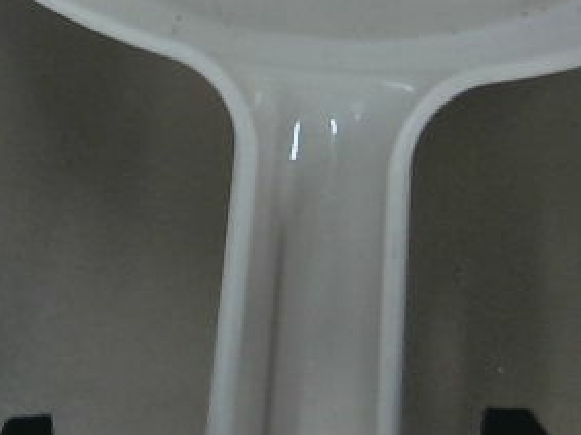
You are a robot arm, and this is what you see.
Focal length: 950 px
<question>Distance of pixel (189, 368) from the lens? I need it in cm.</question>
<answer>23.1 cm</answer>
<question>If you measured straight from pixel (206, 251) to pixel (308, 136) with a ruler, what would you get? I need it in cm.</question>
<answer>7.4 cm</answer>
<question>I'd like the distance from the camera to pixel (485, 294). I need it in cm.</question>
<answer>23.0 cm</answer>
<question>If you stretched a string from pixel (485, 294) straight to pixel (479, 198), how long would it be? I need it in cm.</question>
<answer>2.2 cm</answer>
